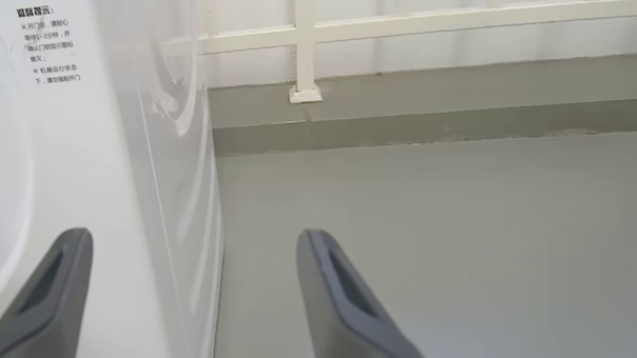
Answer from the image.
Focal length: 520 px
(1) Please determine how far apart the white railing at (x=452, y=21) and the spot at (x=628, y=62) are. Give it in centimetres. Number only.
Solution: 41.3
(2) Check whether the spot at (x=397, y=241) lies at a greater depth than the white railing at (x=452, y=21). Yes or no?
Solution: no
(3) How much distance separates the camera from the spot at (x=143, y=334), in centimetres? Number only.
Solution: 39.7
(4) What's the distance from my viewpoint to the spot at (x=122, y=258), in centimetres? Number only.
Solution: 35.7
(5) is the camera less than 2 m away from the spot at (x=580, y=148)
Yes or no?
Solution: yes
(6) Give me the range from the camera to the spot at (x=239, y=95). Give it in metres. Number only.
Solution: 1.218
